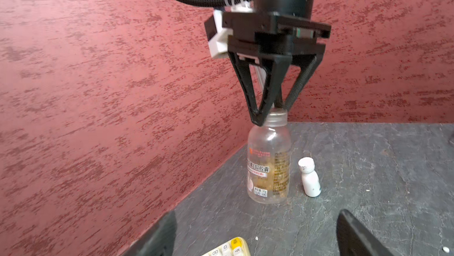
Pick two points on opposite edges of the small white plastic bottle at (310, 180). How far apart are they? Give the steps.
Real size ≈ 8.0 cm
Endpoints: (305, 157), (314, 196)
Size in pixels = sqrt((314 - 305)^2 + (196 - 157)^2) = 40 px
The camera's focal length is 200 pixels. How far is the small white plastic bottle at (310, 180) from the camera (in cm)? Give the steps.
Distance = focal length * real size / size in pixels = 200 * 8.0 / 40 = 40.0 cm
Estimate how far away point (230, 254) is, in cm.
33.7
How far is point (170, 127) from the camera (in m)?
0.572
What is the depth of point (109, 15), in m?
0.469
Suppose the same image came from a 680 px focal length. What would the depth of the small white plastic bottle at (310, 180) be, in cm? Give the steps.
Distance = focal length * real size / size in pixels = 680 * 8.0 / 40 = 136.0 cm
